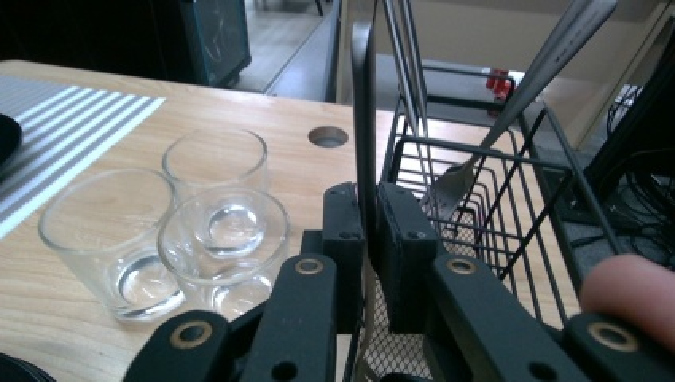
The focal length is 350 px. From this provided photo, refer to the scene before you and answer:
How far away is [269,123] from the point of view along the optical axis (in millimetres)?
445

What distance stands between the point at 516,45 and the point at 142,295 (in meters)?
1.639

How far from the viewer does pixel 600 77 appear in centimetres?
145.8

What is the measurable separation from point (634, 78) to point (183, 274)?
6.155 feet

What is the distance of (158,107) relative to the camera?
46.3 centimetres

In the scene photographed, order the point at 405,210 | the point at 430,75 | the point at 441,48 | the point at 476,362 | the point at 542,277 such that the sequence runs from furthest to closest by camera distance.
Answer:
the point at 430,75 → the point at 441,48 → the point at 542,277 → the point at 405,210 → the point at 476,362

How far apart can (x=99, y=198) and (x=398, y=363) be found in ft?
0.746

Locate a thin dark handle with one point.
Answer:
(363, 120)

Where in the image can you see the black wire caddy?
[510,199]

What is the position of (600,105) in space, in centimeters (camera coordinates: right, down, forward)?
(117.1, -37.6, 151.6)

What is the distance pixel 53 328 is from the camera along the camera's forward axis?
0.768ft

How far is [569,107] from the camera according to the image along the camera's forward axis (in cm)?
174.9

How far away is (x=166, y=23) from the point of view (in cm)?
130.0

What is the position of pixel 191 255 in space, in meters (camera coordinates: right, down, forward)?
(-0.094, 0.042, 0.225)

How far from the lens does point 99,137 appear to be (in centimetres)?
40.4

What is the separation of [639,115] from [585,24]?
48.56 inches

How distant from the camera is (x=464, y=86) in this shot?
6.958 ft

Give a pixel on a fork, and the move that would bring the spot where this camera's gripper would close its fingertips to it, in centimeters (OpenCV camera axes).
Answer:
(510, 120), offset (10.5, -5.3, 11.2)

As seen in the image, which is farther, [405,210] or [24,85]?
[24,85]

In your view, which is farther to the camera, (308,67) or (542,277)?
(308,67)
